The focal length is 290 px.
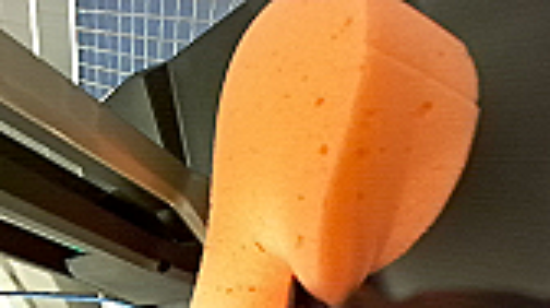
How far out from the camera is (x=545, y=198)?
19.9 cm

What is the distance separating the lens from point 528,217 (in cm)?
20.6

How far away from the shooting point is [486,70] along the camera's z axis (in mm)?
212

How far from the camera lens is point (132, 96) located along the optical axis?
1.395 feet

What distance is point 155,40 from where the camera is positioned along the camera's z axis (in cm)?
73.9

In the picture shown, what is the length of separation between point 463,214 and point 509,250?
0.038m

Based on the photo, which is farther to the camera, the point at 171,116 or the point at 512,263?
the point at 171,116

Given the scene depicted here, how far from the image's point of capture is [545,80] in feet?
0.637

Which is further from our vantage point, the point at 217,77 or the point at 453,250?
the point at 217,77

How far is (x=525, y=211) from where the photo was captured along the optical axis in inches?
8.12

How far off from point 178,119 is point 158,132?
38mm

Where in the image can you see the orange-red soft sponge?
(329, 155)

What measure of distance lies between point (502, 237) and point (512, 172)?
0.051 meters

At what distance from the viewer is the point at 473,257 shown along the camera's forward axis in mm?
227

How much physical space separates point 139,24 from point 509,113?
81.7cm

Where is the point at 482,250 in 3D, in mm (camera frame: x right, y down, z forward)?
(170, 74, 223)

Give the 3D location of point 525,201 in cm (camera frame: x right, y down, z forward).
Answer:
(18.7, 3.3, 20.6)
